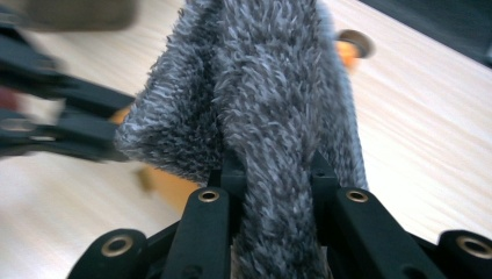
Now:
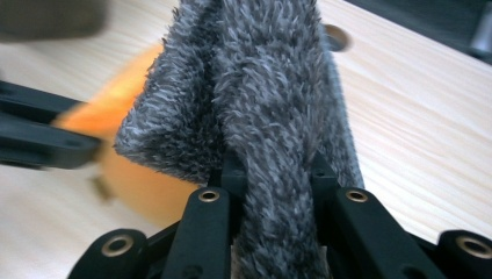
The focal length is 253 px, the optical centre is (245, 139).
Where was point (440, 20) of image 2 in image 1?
[457, 26]
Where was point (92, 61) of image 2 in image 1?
[122, 54]
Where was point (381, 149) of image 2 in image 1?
[399, 158]
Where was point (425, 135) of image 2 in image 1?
[443, 146]
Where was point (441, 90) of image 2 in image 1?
[461, 102]
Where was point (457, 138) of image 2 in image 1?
[475, 152]
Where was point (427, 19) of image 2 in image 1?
[444, 24]
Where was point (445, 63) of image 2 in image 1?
[466, 75]
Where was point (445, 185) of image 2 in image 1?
[460, 197]
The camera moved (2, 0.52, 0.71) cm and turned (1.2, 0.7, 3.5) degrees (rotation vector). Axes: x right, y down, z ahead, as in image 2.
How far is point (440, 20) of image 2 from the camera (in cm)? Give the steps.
In image 1: (457, 26)
Lens distortion: small
Corrected for the turn = (457, 26) rotated by (-1.2, -0.7, -3.5) degrees = (443, 21)
Shift in x = 443 - 440 = 3 px, too small to triangulate
Depth ~ 141.1 cm
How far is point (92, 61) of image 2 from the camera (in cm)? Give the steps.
In image 1: (122, 54)
Lens distortion: small
Corrected for the turn = (122, 54) rotated by (-1.2, -0.7, -3.5) degrees = (114, 67)
Shift in x = 114 - 92 = 22 px
Pixels from centre = 114 - 245 = -131 px
Depth = (focal length * move right - pixels from centre * move ahead) / shift = (253 * 2 - (-131) * 0.71) / 22 = (506 - (-93.01)) / 22 = 599.01 / 22 = 27.2 cm
